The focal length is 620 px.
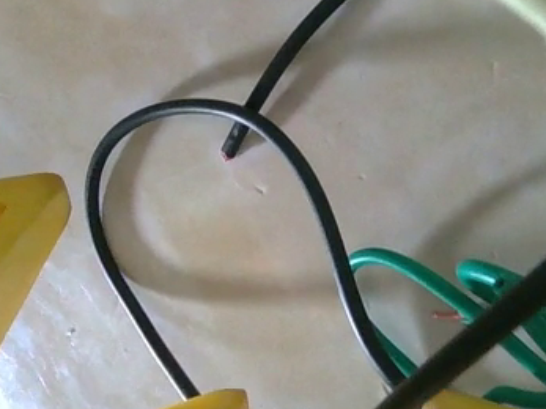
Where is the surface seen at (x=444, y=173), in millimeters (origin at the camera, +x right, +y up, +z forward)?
(32, 6, 115)

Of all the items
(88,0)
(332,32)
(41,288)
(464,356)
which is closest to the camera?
(464,356)

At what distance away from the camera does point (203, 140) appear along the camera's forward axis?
0.137m

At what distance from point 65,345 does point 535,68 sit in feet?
0.429

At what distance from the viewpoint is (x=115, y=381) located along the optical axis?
15.9 cm

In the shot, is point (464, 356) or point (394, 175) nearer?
point (464, 356)

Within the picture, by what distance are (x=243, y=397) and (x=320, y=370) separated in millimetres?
47

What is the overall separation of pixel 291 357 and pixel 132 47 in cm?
7.7

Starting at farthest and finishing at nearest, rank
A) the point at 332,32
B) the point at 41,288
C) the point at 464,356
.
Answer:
1. the point at 41,288
2. the point at 332,32
3. the point at 464,356

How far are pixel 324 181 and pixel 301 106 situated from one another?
0.053 ft

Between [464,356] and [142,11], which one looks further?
[142,11]

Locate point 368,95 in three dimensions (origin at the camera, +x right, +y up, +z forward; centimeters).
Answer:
(1.9, 2.1, 11.9)

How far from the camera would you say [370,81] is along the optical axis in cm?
11.8

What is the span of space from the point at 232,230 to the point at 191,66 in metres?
0.037

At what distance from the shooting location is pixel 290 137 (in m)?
0.128

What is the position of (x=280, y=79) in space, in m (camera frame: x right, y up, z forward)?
(0.002, 0.026, 0.127)

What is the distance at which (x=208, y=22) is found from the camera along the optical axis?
132mm

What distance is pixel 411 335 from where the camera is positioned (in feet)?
0.402

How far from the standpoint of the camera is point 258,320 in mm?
138

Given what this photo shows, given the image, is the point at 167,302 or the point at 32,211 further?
the point at 167,302

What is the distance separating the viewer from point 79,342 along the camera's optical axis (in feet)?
0.533

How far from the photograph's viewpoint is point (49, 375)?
0.554 ft

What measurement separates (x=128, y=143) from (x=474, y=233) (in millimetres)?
81
